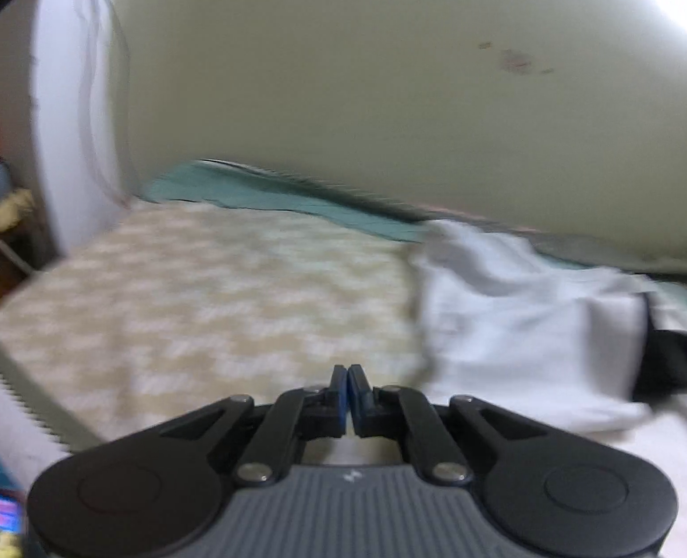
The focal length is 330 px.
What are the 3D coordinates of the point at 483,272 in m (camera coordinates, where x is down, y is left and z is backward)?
(-0.006, -0.109, -0.242)

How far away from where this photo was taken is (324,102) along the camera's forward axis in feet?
1.180

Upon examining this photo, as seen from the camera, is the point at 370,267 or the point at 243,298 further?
the point at 370,267

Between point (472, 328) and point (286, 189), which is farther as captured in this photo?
point (286, 189)

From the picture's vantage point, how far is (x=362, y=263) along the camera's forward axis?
275 mm

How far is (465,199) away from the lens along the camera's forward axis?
1.275 feet

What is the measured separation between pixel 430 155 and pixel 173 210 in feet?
1.027

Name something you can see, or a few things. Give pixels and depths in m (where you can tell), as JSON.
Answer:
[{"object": "white garment", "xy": [522, 324], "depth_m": 0.194}, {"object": "black garment", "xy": [668, 364]}, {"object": "beige zigzag cover", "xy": [211, 302], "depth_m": 0.223}, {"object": "teal quilt", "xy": [277, 200], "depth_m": 0.383}]

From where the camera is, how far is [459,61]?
300 millimetres

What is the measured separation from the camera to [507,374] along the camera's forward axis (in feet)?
0.548

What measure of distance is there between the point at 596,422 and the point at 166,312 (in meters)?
0.293

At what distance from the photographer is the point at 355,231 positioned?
0.323m

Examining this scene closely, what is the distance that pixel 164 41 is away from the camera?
0.328 meters

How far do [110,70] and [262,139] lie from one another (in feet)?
1.014

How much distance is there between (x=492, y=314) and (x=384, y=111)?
271 millimetres

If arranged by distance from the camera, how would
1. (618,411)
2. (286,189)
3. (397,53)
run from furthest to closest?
1. (286,189)
2. (397,53)
3. (618,411)

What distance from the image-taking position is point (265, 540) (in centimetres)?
4.0

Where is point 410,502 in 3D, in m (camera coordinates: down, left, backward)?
(0.040, -0.012, -0.049)
